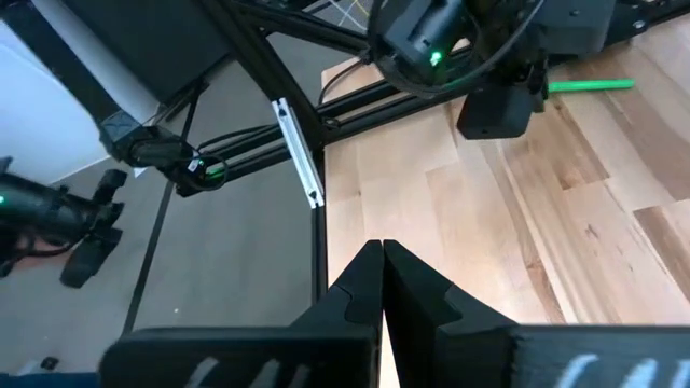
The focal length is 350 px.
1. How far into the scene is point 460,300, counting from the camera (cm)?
6.8 cm
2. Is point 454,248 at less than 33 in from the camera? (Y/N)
Y
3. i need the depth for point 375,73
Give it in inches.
22.9 in
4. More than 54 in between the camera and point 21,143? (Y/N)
Y
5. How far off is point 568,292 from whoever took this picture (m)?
0.311 m
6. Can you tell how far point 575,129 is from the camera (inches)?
15.3 in
